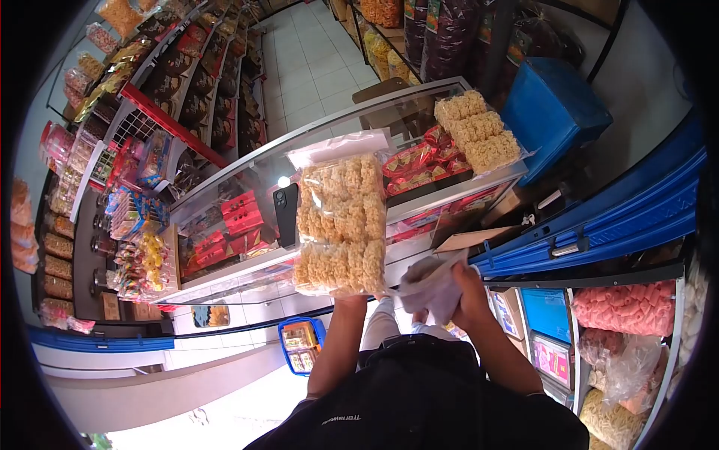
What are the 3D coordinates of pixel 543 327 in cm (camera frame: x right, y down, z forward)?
(77.3, 44.5, 68.4)

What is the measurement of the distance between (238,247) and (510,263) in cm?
109.4

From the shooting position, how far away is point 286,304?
5.457 feet

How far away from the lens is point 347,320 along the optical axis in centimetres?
37.1

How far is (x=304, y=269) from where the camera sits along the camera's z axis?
0.330m

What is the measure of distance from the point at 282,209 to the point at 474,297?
49.0 centimetres

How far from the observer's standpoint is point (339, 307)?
1.257ft

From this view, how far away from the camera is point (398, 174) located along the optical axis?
652 millimetres

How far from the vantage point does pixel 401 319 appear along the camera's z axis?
5.127 feet

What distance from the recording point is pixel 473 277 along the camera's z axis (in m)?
0.303

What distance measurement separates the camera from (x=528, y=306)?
0.823m

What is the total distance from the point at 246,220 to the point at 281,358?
1218 millimetres

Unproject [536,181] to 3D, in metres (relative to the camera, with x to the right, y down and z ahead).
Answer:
(0.567, -0.140, 0.587)

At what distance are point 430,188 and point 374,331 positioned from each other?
57.5 cm

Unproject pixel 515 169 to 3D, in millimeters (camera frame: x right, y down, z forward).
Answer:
(396, -142, 492)

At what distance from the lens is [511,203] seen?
2.248ft
